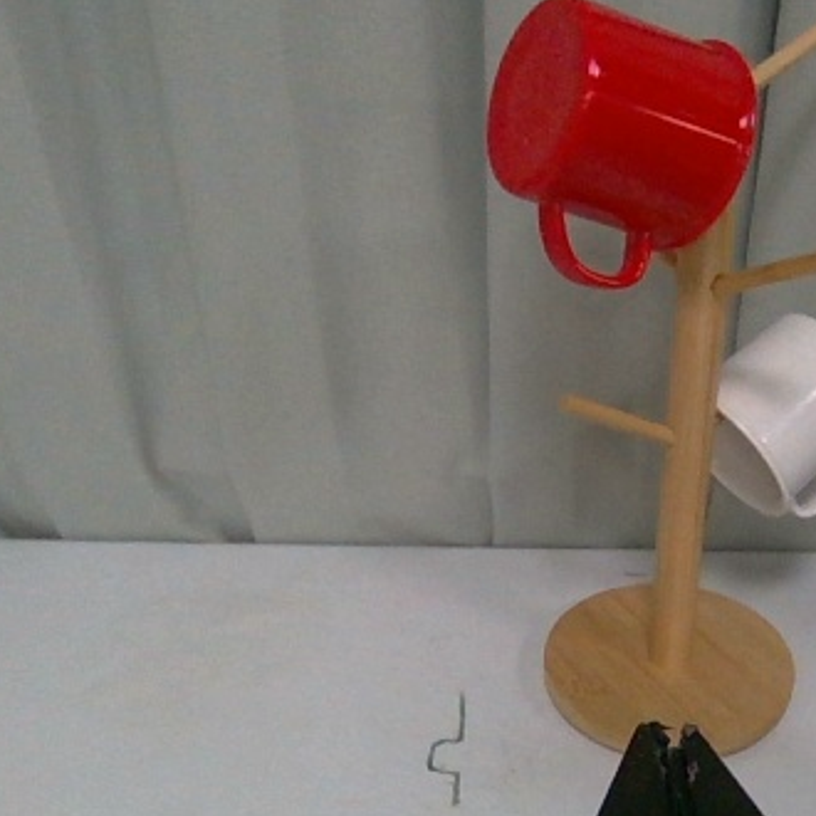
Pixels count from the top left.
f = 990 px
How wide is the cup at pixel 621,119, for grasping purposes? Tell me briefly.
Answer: Side to side, the width of the cup at pixel 621,119 is about 8.9 cm.
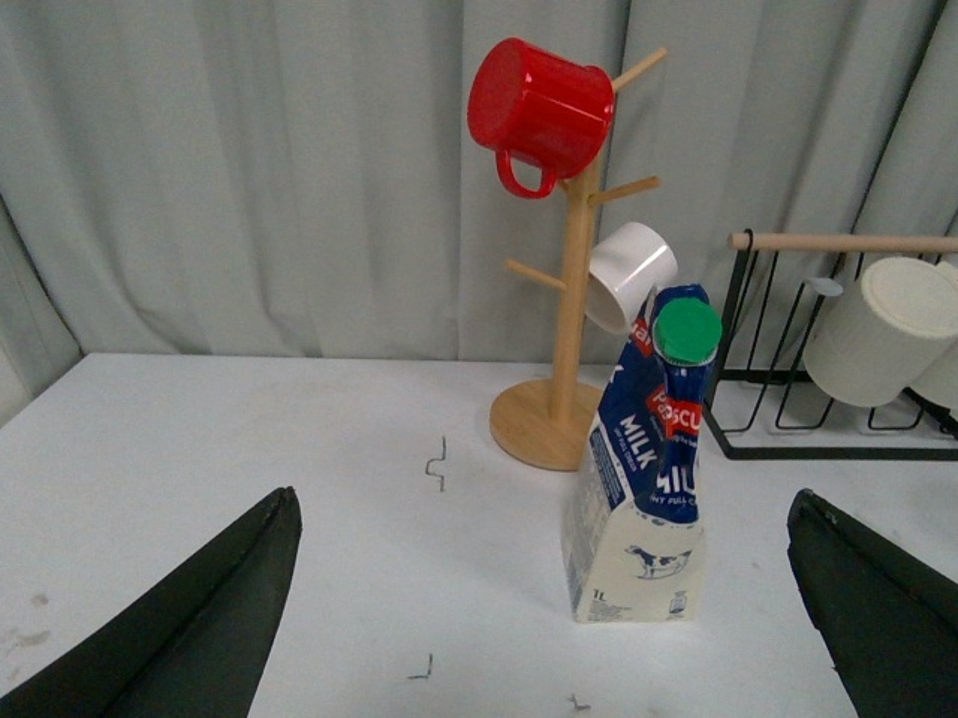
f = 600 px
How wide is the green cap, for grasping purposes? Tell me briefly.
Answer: Side to side, the width of the green cap is about 2.9 cm.
